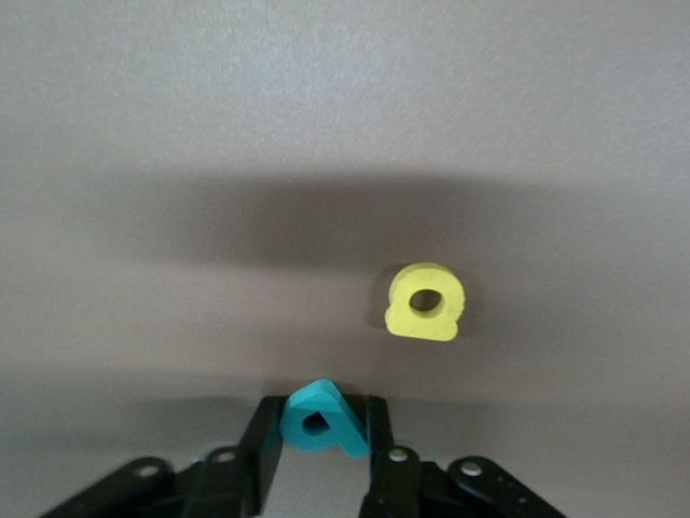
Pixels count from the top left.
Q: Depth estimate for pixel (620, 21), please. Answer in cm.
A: 11.9 cm.
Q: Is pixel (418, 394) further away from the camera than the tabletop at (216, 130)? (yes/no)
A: Yes.
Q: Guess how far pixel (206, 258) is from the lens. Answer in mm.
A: 138 mm.
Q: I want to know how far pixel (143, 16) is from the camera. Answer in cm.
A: 11.7 cm.
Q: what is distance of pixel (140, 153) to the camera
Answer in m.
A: 0.128 m.
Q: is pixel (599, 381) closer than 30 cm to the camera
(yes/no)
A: Yes.
